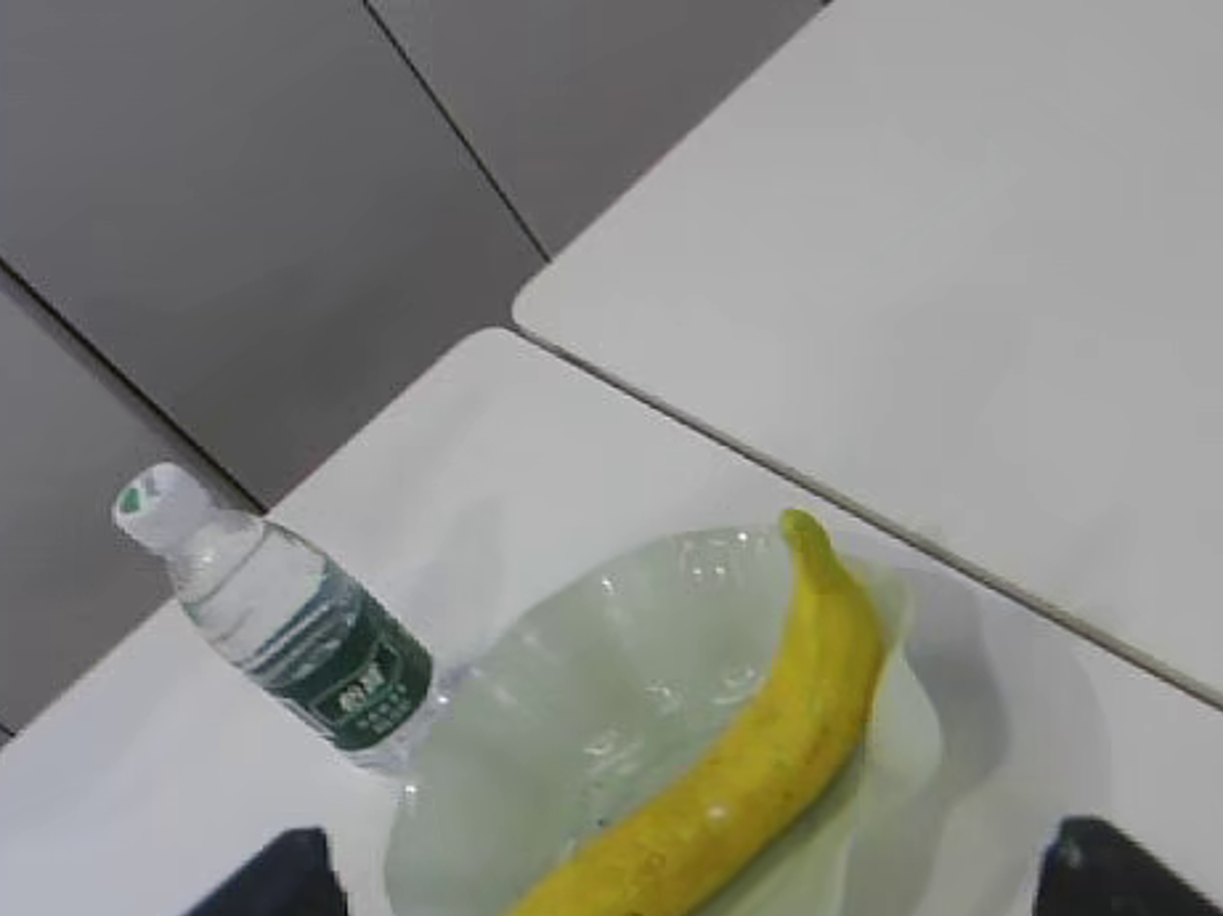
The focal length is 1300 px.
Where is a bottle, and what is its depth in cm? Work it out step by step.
Position in the image: (277, 609)
Endpoints: (234, 665), (322, 555)
Apparent span = sqrt((322 - 234)^2 + (665 - 555)^2) = 141 px
True span: about 5.9 cm
Depth = focal length * true span / apparent span = 1300 * 5.9 / 141 = 54.4 cm
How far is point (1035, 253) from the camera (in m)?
0.645
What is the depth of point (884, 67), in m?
0.838
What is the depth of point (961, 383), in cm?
61.2
